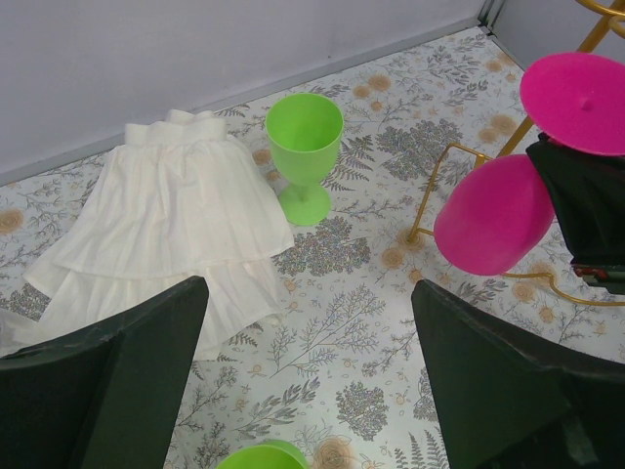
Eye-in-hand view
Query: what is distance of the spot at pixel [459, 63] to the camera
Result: 0.692 metres
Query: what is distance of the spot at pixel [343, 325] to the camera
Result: 0.472 metres
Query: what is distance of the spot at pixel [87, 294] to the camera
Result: 0.456 metres
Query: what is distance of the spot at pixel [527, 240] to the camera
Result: 0.283 metres
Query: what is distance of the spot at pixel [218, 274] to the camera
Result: 0.446 metres
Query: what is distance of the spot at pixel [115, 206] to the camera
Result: 0.497 metres
